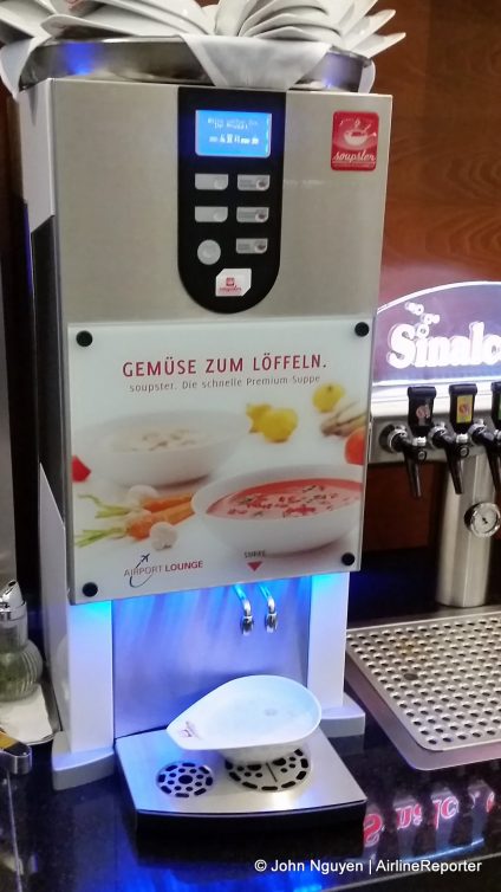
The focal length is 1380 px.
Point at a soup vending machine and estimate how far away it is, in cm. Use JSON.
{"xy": [202, 419], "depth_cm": 144.9}
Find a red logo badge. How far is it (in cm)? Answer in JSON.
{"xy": [355, 141], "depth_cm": 142.9}
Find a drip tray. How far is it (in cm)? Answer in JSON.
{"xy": [234, 784], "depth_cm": 148.2}
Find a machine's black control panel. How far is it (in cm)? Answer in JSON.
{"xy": [229, 194], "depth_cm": 139.9}
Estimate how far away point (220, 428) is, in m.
1.459
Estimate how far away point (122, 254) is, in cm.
137.8
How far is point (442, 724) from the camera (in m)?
1.635
